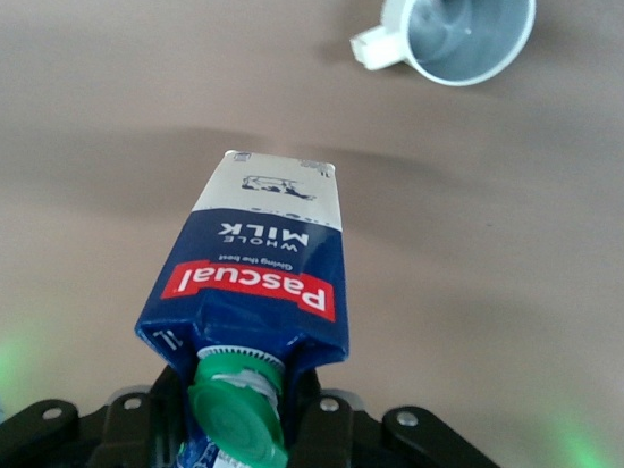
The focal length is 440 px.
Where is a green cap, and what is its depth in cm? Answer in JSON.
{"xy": [237, 419], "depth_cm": 12.2}
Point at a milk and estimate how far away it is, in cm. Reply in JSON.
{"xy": [252, 272], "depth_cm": 14.8}
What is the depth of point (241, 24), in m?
0.377
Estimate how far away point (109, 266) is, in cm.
49.1
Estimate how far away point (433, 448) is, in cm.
9.8
